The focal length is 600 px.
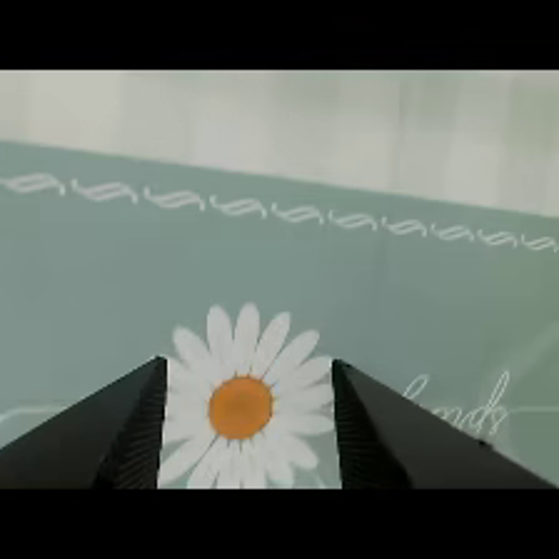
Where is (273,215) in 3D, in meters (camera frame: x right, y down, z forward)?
(0.007, -0.040, 0.324)

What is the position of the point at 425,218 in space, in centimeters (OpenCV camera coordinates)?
(9.9, -4.2, 35.8)

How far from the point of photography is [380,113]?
1.116 feet

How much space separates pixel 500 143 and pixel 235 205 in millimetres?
177

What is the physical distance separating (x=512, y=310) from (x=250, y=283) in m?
0.183

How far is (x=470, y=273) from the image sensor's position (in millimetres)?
374

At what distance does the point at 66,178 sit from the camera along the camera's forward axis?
0.285m

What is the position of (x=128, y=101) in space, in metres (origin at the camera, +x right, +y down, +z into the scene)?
(-0.064, -0.092, 0.292)

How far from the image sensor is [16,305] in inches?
11.18

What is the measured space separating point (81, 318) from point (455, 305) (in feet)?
0.734

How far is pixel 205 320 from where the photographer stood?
0.317 meters

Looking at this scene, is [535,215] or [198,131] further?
[535,215]

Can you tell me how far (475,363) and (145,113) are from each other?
0.252 m

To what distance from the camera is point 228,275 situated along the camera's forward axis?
1.045ft

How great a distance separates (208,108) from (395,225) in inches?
5.03

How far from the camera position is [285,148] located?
0.322m

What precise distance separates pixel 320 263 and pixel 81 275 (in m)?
0.129

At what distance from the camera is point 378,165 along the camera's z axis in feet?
1.126

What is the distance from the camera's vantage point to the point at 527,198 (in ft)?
1.259

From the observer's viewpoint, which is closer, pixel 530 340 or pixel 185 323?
pixel 185 323
